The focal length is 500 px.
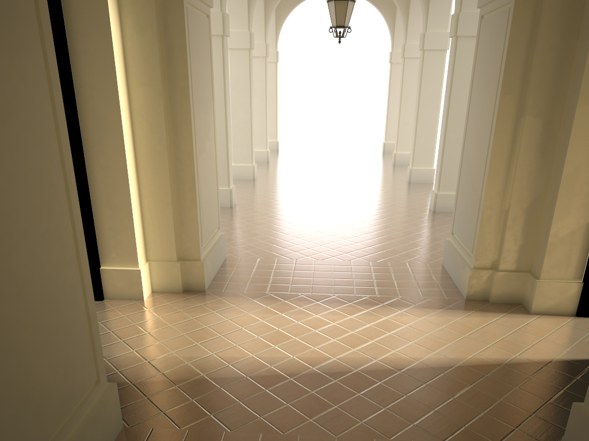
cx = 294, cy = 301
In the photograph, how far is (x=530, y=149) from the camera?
5880mm

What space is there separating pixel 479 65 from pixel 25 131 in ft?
19.3

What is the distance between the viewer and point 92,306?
3.62 meters

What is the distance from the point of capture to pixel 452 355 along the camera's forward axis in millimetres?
5298

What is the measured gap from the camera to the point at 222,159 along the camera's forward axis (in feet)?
37.2

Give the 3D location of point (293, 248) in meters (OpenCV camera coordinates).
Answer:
(-0.02, -0.91, 8.77)

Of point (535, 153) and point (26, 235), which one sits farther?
point (535, 153)

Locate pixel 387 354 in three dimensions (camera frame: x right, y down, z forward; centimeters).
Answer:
(98, 57, 530)

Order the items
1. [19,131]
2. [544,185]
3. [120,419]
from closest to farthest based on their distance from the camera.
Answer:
[19,131] < [120,419] < [544,185]

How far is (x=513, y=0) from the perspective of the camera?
214 inches

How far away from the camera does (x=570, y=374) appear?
4966mm

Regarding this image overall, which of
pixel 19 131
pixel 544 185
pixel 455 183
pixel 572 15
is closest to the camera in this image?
pixel 19 131

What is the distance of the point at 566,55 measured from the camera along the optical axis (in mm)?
5482

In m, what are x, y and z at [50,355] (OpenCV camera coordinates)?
(-1.49, 0.33, 3.08)

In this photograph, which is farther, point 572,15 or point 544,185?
point 544,185

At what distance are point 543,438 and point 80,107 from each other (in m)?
5.78

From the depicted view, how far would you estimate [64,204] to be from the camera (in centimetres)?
318

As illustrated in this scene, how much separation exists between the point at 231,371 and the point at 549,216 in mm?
4140

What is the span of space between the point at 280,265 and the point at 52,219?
199 inches

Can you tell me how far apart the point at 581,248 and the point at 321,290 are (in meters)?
3.23

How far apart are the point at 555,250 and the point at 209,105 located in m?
4.87

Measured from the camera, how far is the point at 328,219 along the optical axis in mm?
10764

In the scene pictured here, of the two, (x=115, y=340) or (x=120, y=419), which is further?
(x=115, y=340)
